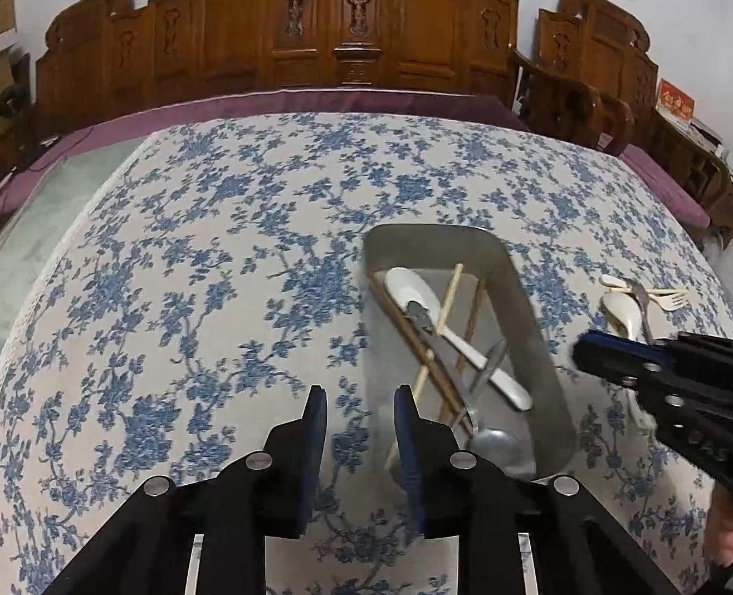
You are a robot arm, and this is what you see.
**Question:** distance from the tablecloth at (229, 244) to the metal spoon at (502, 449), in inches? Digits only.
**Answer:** 12.2

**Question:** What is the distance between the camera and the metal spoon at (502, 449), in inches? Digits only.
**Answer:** 8.4

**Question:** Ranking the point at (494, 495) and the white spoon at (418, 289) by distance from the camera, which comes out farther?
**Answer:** white spoon at (418, 289)

